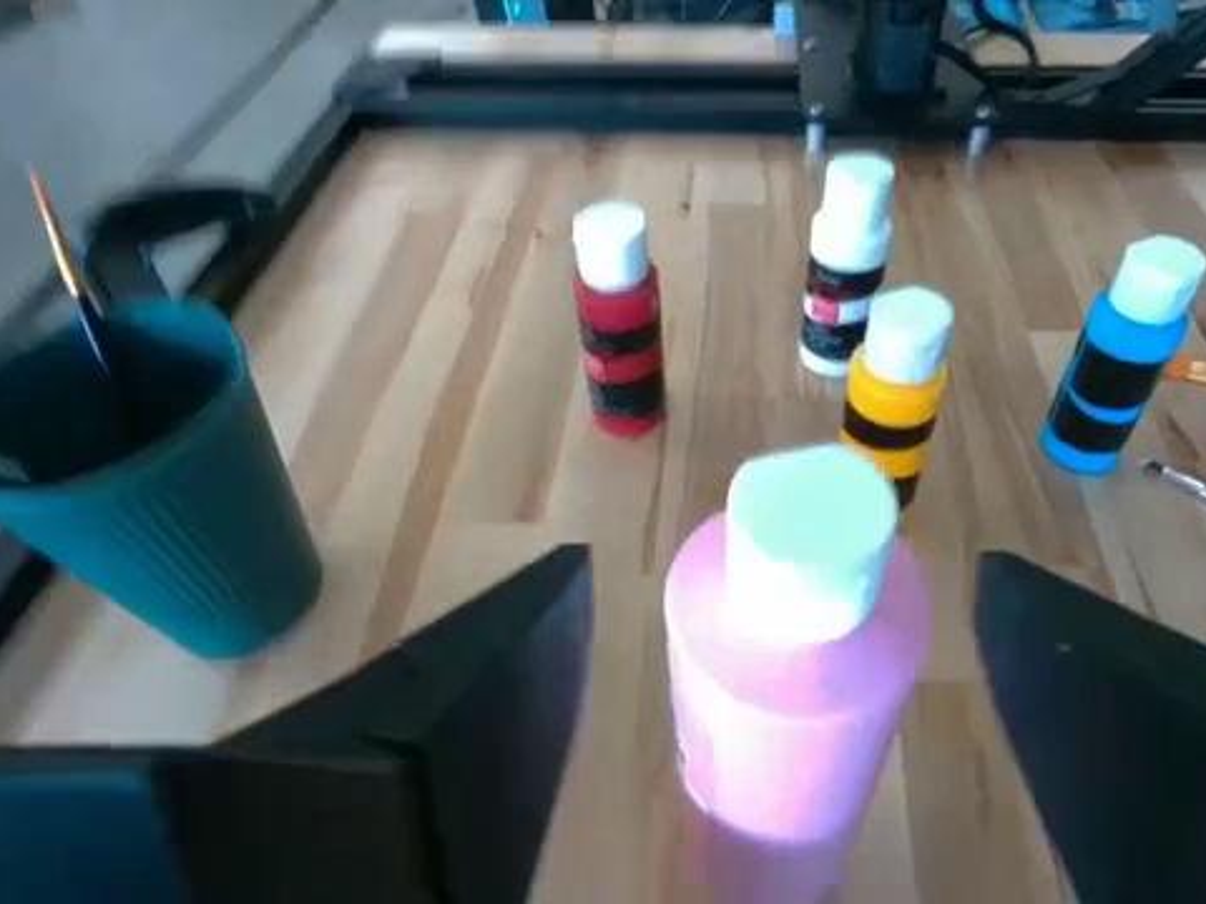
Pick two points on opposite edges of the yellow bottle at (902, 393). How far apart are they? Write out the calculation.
Real size ≈ 3.2 cm
Edges: (846, 378), (938, 404)
Size in the image = sqrt((938 - 846)^2 + (404 - 378)^2) = 96 px
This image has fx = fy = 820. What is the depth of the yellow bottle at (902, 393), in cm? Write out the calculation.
Depth = focal length * real size / size in the image = 820 * 3.2 / 96 = 27.3 cm
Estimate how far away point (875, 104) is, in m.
0.53
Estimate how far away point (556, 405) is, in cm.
37.6
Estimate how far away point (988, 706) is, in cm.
27.6
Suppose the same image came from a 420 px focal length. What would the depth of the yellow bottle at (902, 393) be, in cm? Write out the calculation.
Depth = focal length * real size / size in the image = 420 * 3.2 / 96 = 14.0 cm
